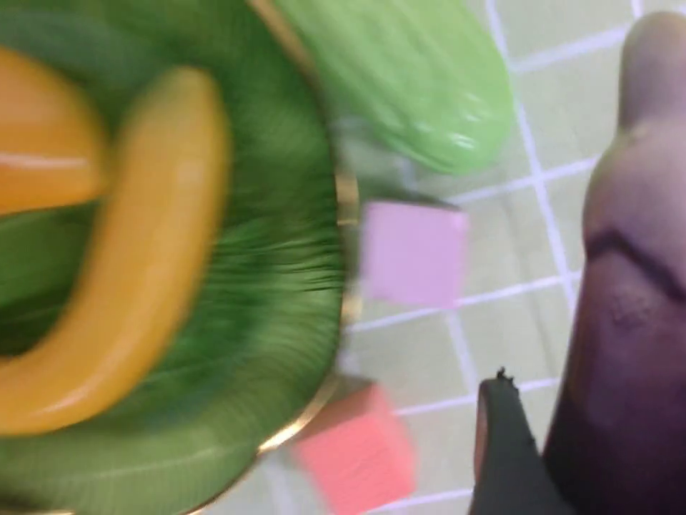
Operator: distance camera point <284, 469>
Robot: 28.8 cm or so.
Operator: What's the 3D distance point <364, 274> to point <409, 150>?
Robot: I get 4.7 cm.
Operator: So how far away from us is point <88, 104> in this picture?
Robot: The depth is 26.2 cm.
Operator: Point <364, 274> is how far from the camera?
Robot: The camera is 23.2 cm from point <364, 274>.
Operator: distance from camera to point <7, 131>?
Robot: Roughly 22.1 cm.
Operator: How far apart are point <284, 469> and point <7, 131> in real space, point to point?
Robot: 17.4 cm or so.
Operator: What's the range from the camera to point <97, 33>?
Robot: I'd estimate 25.7 cm.
